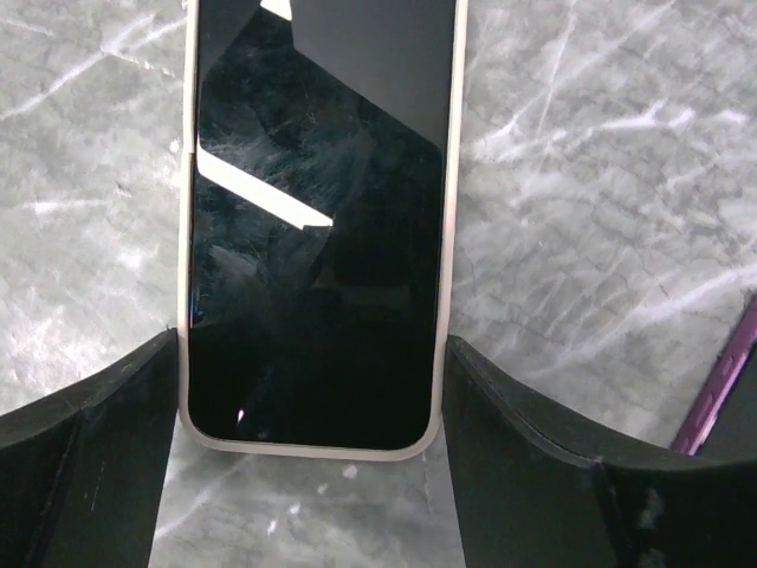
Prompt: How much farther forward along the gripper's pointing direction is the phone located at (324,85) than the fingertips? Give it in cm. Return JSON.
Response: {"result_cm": 5.7}

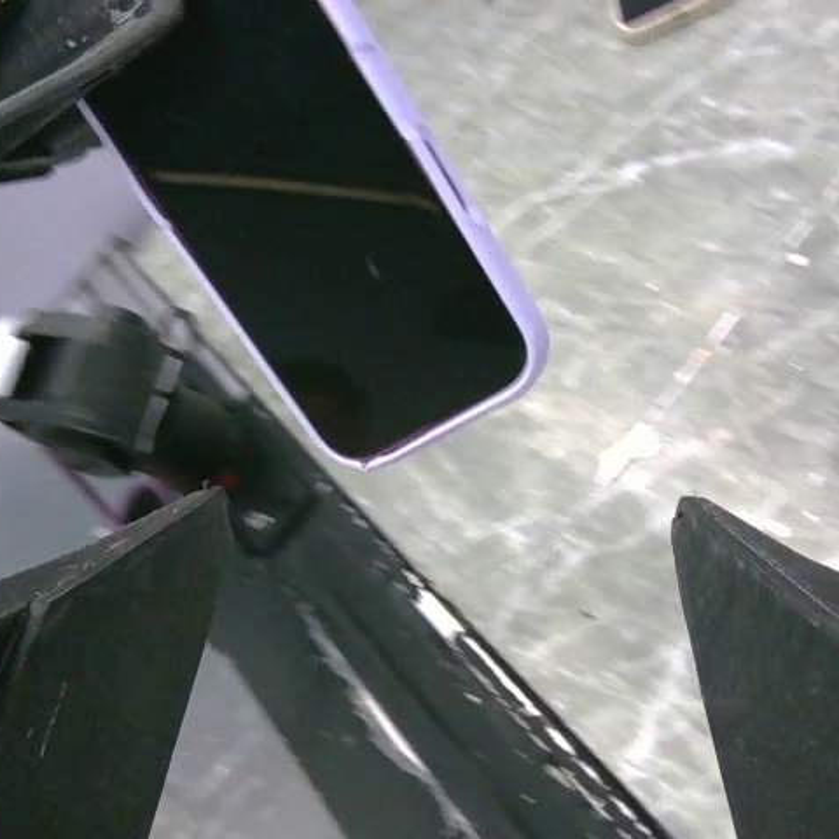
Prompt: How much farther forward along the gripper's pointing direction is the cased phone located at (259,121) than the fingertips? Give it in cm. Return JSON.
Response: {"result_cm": 8.4}

